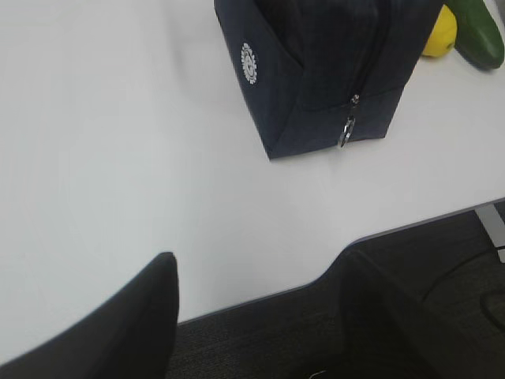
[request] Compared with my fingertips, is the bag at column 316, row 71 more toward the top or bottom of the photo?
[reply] The bag at column 316, row 71 is closer to the top edge than the fingertips.
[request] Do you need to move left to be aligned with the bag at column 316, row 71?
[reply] No.
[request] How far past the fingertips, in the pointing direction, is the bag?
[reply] Looks like 15.9 cm.
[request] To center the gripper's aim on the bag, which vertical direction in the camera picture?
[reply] Up, in its own frame.
